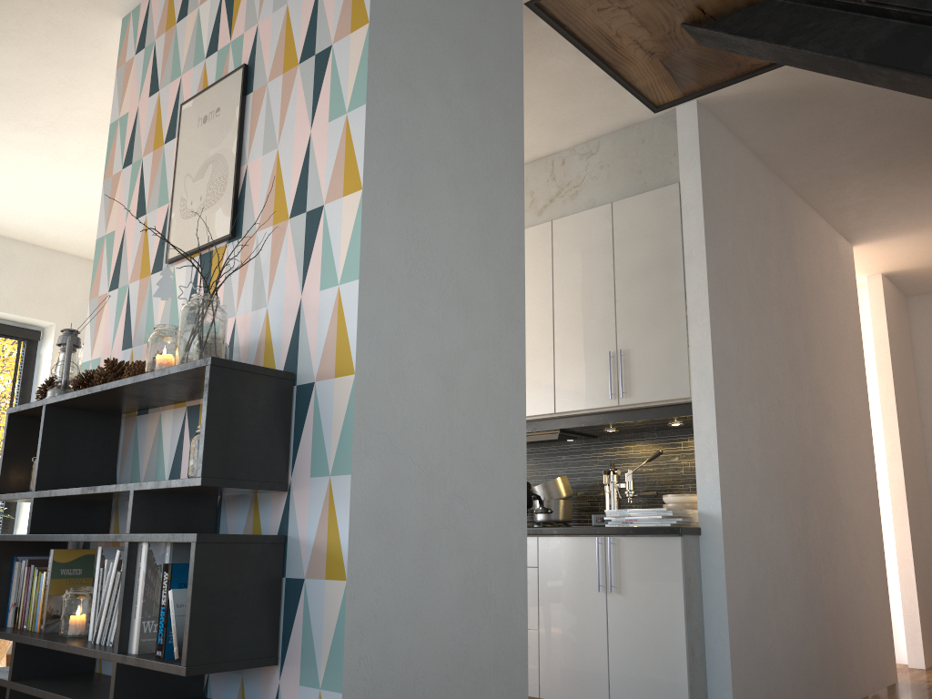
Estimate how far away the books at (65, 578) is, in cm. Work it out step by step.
Opposite edges: (64, 549), (58, 632)
Physical size ≈ 24.9 cm
Apparent size = √((64 - 58)² + (632 - 549)²) = 83 px
Focal length ≈ 810 px
Depth = focal length · physical size / apparent size = 810 · 24.9 / 83 = 243.0 cm
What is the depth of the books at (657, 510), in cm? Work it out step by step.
Opposite edges: (605, 512), (697, 510)
Physical size ≈ 40.3 cm
Apparent size = √((697 - 605)² + (512 - 510)²) = 92 px
Depth = focal length · physical size / apparent size = 810 · 40.3 / 92 = 354.8 cm
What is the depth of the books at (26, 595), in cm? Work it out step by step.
Opposite edges: (31, 559), (23, 629)
Physical size ≈ 22.1 cm
Apparent size = √((31 - 23)² + (629 - 559)²) = 70 px
Depth = focal length · physical size / apparent size = 810 · 22.1 / 70 = 255.7 cm
